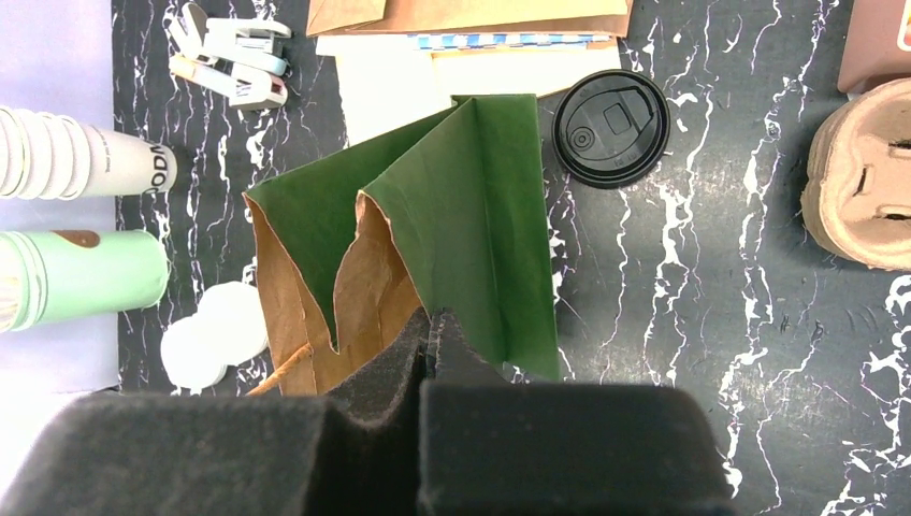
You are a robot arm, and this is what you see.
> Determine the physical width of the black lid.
Around 85mm.
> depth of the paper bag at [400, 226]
Around 127mm.
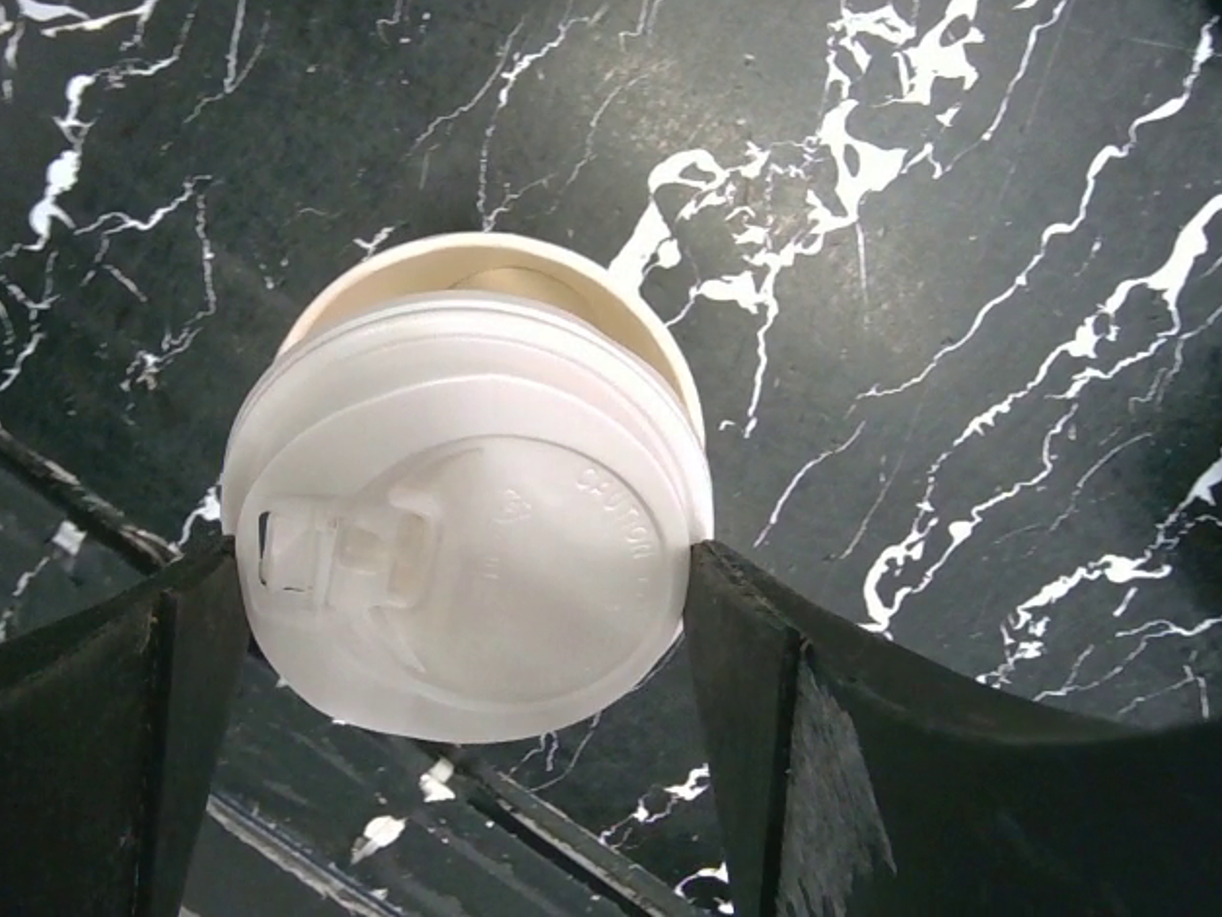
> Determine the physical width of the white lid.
Around 81mm.
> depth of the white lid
Around 136mm.
